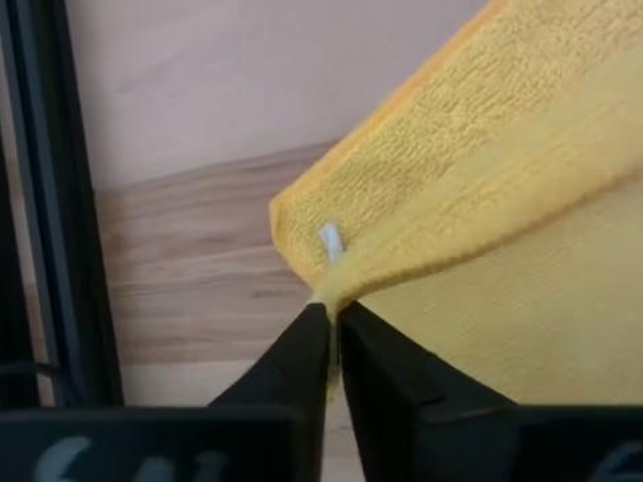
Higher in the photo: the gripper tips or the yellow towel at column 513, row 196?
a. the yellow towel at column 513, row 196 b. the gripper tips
a.
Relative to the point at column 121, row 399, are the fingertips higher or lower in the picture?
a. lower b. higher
b.
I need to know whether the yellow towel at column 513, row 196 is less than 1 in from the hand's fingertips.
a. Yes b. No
b.
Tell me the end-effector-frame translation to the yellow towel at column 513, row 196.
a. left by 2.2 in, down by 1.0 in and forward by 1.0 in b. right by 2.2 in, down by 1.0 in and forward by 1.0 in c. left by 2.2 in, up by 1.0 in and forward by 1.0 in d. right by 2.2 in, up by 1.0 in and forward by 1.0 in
d.
